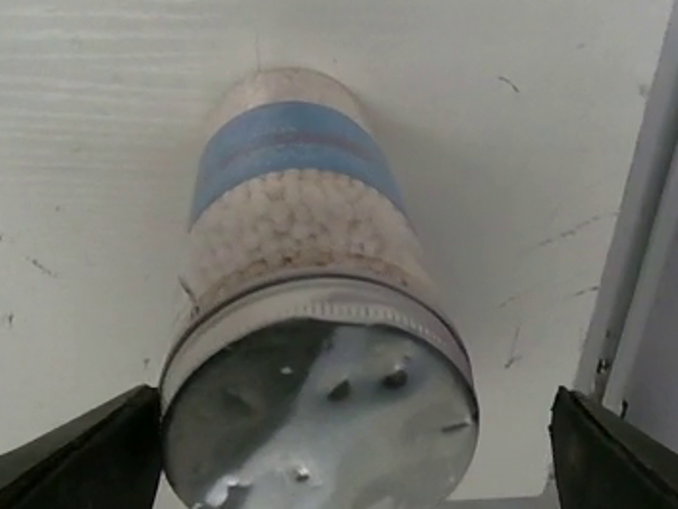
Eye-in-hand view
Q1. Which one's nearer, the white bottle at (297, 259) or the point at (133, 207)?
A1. It's the white bottle at (297, 259).

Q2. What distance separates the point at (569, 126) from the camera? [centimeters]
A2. About 26.6 cm from the camera.

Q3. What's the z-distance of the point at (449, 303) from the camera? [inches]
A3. Depth: 11.7 in.

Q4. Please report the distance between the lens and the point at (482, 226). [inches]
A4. About 11.1 in.

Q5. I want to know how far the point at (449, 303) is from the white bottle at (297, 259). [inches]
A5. Straight line: 6.5 in.

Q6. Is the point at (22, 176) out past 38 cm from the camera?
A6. no

